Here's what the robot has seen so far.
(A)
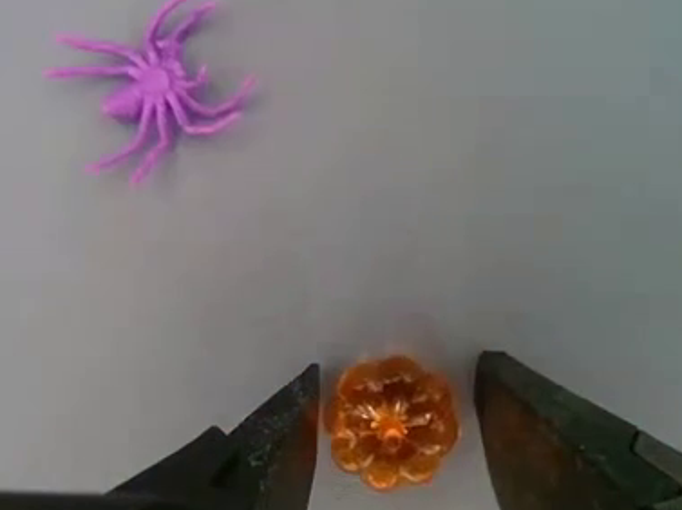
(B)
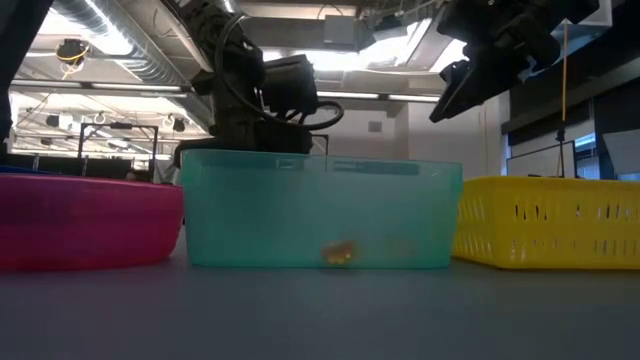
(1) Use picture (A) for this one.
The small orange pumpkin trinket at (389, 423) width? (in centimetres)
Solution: 2.2
